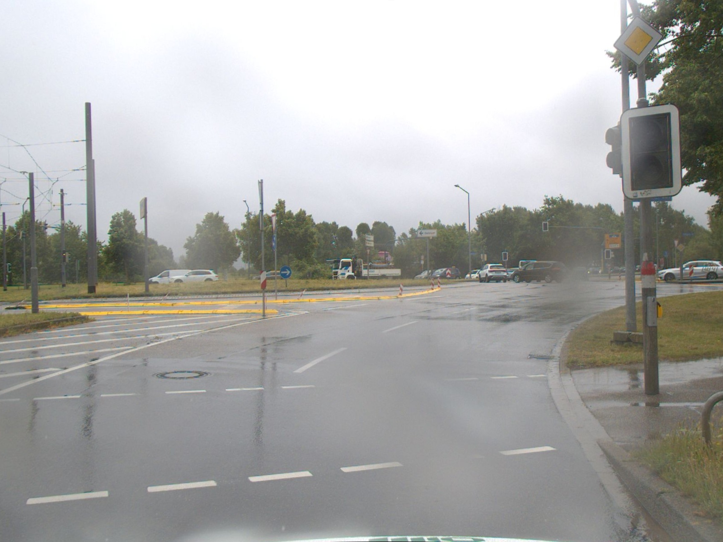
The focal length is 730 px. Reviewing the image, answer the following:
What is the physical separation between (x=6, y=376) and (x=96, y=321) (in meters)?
9.14

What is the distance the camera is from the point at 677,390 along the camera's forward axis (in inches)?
315

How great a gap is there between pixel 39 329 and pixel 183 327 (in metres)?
3.13

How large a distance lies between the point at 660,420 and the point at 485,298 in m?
21.6

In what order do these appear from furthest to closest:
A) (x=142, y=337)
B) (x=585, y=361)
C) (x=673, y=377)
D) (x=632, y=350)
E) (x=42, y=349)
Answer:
(x=142, y=337) → (x=42, y=349) → (x=632, y=350) → (x=585, y=361) → (x=673, y=377)

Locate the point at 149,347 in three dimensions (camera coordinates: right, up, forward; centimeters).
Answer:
(-381, -131, 1329)

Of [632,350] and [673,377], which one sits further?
[632,350]

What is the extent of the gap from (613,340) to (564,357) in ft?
5.74

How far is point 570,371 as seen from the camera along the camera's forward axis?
10.6 m

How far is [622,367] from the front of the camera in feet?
35.5

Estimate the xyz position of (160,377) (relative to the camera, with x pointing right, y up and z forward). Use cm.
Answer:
(-269, -136, 986)

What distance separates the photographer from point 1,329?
15.4 meters

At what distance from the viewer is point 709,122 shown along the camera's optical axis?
15.5 meters

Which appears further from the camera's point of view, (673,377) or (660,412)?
(673,377)

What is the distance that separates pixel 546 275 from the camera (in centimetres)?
5664

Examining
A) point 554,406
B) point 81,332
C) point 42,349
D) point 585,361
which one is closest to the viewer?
point 554,406

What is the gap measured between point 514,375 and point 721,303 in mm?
15990

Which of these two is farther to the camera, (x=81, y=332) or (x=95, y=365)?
(x=81, y=332)

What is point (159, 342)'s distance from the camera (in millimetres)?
13998

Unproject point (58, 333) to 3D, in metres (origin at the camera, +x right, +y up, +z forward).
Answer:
(-6.63, -1.29, 16.22)

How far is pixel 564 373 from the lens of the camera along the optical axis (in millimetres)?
10234

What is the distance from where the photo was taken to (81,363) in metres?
11.2

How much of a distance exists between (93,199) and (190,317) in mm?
16996
